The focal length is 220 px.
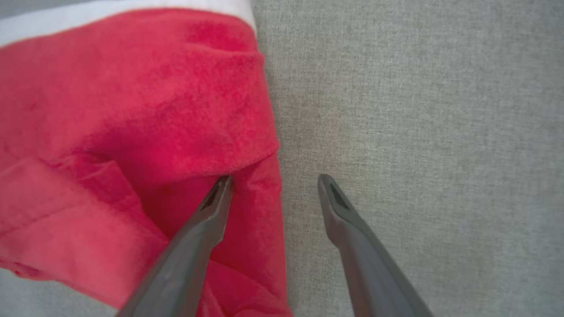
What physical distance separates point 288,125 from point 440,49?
81 mm

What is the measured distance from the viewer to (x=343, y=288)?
4.32 inches

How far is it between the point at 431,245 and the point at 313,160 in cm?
6.9

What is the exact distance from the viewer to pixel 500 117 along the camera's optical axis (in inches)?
3.76

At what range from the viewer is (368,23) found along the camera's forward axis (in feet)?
0.350

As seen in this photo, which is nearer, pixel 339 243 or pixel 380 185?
pixel 339 243

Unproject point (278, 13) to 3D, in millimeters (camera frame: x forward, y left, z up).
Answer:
(115, 2, 77)

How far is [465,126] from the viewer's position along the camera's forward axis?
98mm

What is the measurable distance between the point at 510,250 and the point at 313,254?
0.092 m

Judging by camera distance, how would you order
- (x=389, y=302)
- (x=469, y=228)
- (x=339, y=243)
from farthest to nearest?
(x=469, y=228)
(x=339, y=243)
(x=389, y=302)

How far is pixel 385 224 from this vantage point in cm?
10.4

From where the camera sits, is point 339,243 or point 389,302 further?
point 339,243

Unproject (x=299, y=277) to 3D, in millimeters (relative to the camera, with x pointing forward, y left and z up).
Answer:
(113, -10, -63)

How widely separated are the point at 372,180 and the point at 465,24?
87mm

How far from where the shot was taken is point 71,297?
14.7 centimetres

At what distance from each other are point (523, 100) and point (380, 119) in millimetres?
65

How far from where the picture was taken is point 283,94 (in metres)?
0.112

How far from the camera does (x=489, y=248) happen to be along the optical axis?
0.317ft

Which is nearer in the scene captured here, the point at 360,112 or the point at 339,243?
the point at 339,243

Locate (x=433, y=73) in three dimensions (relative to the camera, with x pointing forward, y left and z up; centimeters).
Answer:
(10.1, -7.2, 4.0)

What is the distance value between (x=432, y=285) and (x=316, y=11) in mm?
150

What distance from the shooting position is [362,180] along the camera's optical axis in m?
0.105

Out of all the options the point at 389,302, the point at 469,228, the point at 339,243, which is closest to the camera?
the point at 389,302
